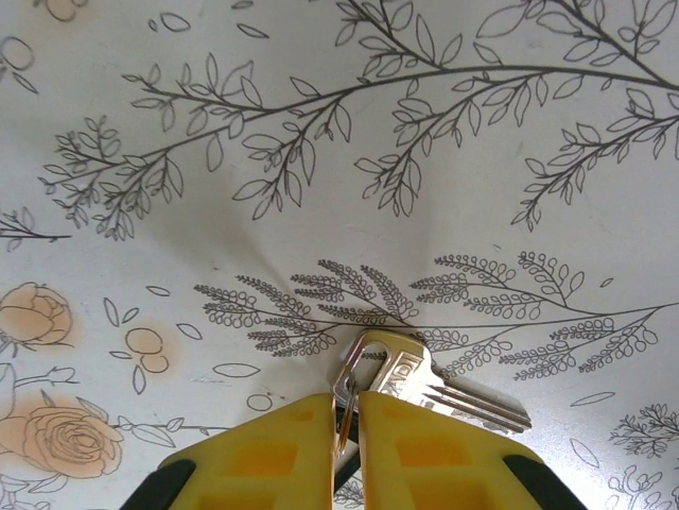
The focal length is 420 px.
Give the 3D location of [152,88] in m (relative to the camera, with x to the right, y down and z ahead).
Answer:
(-0.036, -0.032, 0.079)

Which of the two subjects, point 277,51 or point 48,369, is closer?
point 277,51

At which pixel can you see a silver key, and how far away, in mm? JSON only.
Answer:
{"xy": [446, 395], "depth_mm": 104}

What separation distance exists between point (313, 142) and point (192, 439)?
8.5 centimetres

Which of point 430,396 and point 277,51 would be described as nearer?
point 277,51

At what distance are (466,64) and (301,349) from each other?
0.071 m

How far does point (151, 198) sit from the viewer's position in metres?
0.087

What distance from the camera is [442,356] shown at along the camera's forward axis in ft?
0.329

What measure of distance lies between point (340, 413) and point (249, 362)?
26 mm

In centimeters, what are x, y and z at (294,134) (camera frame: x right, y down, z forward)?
(-0.9, -2.4, 8.1)

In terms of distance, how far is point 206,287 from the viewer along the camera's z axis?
0.094 metres

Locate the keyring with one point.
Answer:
(340, 395)

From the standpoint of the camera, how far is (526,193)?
0.280ft

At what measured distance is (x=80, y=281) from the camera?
9.4 cm

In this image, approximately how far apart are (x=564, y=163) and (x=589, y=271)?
2.6 centimetres

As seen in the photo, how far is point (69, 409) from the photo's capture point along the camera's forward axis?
0.108 meters

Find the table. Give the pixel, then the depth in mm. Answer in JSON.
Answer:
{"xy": [318, 159], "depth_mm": 83}

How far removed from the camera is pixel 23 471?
0.116 m

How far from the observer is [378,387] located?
10.2 cm
